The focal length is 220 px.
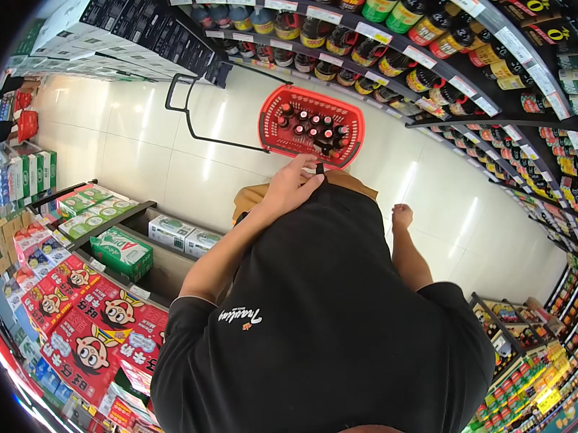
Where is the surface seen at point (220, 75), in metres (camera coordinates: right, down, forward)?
(-0.401, -0.774, 1.017)

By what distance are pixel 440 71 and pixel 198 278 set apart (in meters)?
0.772

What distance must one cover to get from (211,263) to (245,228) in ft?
0.293

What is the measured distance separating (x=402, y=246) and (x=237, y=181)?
1.073 meters

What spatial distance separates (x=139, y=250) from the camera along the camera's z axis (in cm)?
89.0

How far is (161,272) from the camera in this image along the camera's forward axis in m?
0.951

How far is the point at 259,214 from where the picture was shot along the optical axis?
406 mm

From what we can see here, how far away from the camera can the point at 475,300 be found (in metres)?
1.370

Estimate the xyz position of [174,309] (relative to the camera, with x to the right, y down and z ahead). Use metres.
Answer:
(-0.192, 0.151, 0.310)

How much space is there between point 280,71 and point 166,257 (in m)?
1.109

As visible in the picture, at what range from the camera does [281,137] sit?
1179 millimetres

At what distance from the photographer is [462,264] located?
1.381 metres

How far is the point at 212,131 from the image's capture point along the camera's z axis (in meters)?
1.289

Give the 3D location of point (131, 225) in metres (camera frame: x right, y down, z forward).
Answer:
(-0.956, 0.050, 1.101)

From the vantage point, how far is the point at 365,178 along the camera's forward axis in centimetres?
122.0

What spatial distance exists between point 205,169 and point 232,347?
4.216ft

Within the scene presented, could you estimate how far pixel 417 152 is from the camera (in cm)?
123.0

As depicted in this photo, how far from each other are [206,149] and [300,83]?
2.241 feet
